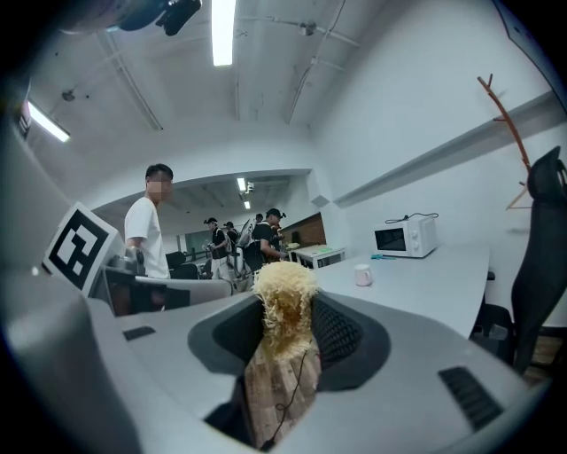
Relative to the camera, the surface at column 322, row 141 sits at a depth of 2.0 metres.
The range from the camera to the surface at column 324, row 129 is 1.9 metres.
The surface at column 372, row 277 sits 0.6 metres from the camera.
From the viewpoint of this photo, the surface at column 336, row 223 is 2.1 metres away.
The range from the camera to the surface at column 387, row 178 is 1.2 metres.
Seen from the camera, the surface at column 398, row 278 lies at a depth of 0.5 metres.
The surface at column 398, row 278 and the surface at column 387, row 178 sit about 1.2 metres from each other.
